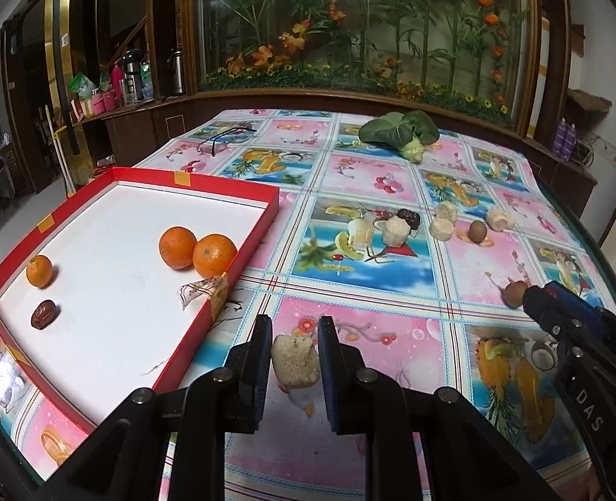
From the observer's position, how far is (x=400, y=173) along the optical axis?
0.378 m

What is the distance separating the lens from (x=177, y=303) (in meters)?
0.180

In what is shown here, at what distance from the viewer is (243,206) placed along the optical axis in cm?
28.1

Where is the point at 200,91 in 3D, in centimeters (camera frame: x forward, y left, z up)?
(122.0, 58.4, 88.2)

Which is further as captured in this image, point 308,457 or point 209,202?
point 209,202

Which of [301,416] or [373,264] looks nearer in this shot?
[301,416]

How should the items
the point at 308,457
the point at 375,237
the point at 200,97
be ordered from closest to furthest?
the point at 308,457 → the point at 375,237 → the point at 200,97

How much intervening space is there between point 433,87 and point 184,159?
1258 millimetres

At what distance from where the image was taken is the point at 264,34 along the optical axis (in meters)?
1.013

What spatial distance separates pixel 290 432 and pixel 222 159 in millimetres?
386

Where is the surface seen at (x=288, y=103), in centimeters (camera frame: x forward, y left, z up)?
(116.0, 8.6, 70.6)

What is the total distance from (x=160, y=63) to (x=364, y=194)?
1.547m

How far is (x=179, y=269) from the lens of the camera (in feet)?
0.671

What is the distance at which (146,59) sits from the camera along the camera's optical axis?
1116 mm

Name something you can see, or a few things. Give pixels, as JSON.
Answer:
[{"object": "red tray", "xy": [192, 312]}, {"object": "dark red date", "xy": [44, 314]}]

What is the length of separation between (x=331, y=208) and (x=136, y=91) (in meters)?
1.748

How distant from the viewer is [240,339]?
16.9 centimetres

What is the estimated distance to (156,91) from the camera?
3.890 ft
